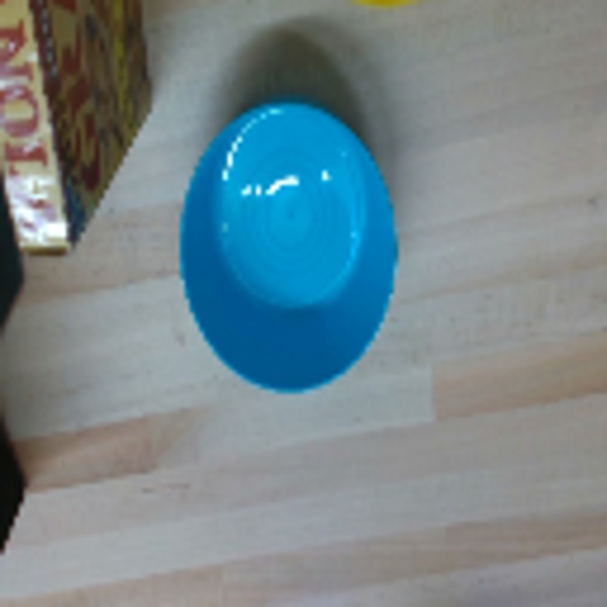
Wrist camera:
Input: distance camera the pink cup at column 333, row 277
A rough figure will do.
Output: I can't answer that: there isn't a pink cup in the photo.
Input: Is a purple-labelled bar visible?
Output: no
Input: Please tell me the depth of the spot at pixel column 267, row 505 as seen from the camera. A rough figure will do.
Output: Looking through the camera, the spot at pixel column 267, row 505 is about 417 millimeters away.
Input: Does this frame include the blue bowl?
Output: yes
